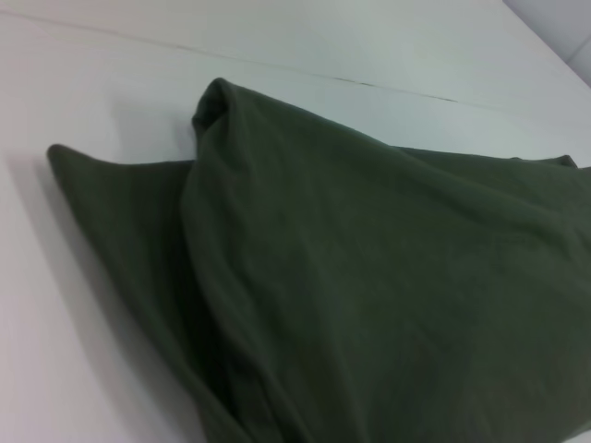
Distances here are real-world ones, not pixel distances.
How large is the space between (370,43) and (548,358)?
34.5cm

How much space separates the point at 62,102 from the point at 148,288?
11.9cm

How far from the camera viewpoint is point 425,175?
41.9 centimetres

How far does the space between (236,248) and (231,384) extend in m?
0.069

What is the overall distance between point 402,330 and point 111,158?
17.1 cm

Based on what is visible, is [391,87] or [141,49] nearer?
[141,49]

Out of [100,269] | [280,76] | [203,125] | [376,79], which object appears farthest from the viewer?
[376,79]

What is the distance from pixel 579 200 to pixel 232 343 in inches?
16.75

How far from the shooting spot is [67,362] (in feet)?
0.664

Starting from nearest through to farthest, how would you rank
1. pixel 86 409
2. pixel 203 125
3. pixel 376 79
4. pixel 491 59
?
pixel 86 409 < pixel 203 125 < pixel 376 79 < pixel 491 59

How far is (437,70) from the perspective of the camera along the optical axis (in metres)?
0.596

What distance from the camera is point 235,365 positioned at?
0.746ft

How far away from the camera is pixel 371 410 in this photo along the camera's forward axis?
9.69 inches

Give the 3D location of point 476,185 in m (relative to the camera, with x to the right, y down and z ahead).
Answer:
(0.148, -0.032, 0.447)

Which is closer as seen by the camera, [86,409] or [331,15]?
[86,409]

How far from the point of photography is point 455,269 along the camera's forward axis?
0.352 m

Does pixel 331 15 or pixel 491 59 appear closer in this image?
pixel 331 15

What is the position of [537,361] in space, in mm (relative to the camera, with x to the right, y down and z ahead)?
(144, 79, 330)

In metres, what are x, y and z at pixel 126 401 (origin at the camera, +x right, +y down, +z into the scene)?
(-0.058, 0.063, 0.203)

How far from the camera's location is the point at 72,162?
0.254 metres

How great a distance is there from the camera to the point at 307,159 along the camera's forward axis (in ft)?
1.150

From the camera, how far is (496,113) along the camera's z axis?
0.592m

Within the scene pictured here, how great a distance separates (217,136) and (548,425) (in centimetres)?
23.4
